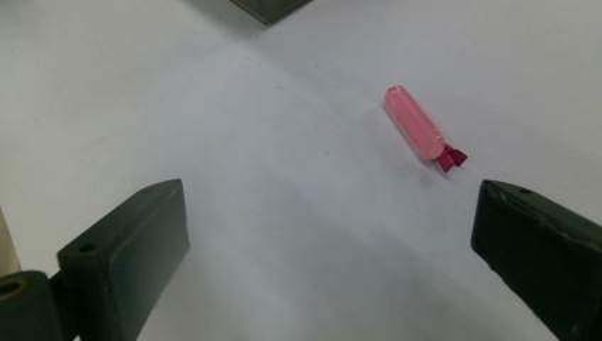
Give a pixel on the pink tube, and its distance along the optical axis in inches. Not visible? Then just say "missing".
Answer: (415, 124), 6 inches
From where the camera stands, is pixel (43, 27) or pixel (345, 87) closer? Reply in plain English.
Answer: Pixel (345, 87) is closest.
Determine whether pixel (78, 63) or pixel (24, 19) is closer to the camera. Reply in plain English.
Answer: Should be pixel (78, 63).
